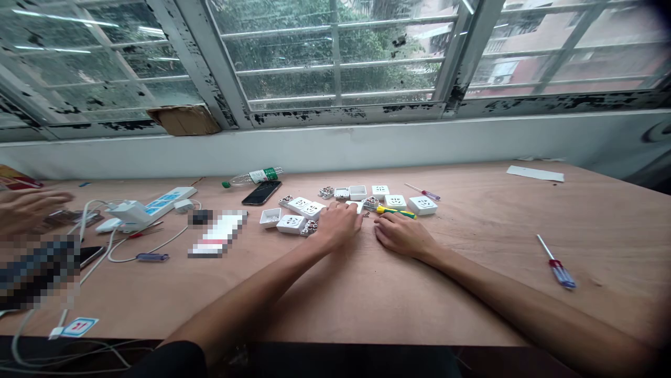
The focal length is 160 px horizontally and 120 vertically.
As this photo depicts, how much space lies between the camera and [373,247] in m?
0.35

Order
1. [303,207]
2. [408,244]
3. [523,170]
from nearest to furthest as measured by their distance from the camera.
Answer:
1. [408,244]
2. [303,207]
3. [523,170]

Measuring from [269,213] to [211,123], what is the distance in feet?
1.73

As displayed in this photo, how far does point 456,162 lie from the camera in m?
0.67

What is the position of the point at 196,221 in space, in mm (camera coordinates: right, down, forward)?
(-392, 119, 464)

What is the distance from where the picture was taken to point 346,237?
29.4 cm

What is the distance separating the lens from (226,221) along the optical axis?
43.3 cm

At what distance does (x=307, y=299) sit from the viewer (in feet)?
0.88

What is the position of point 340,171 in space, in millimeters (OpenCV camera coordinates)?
(22, -103, 691)

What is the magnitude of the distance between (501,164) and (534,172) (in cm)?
9.7

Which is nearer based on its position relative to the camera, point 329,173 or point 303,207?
point 303,207

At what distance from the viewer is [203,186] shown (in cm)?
67.3

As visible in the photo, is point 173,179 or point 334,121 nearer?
point 334,121

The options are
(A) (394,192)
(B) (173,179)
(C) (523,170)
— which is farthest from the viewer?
(B) (173,179)

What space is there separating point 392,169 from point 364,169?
115 millimetres

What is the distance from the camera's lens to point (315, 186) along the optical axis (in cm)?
58.8

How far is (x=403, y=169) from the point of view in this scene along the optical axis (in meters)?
0.66

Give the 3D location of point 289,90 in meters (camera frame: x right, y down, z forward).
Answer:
(-0.158, -0.451, 0.568)

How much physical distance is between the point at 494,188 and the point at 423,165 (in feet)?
0.82

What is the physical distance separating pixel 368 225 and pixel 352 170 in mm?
367

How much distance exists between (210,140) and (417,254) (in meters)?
0.82

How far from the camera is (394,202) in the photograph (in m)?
0.43
